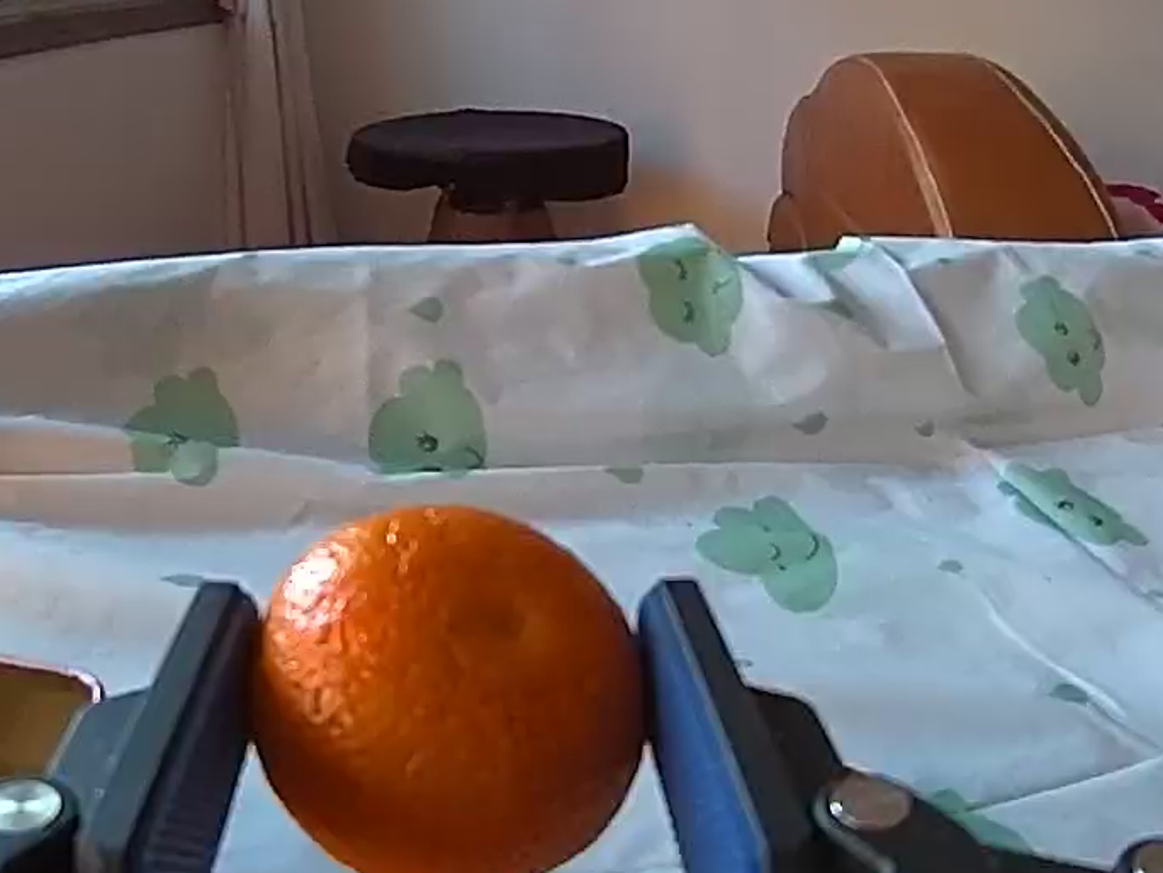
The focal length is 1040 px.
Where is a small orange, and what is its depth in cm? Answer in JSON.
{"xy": [452, 681], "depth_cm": 10.0}
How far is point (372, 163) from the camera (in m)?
2.112
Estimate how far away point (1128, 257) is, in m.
0.444
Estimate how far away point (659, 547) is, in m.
0.331
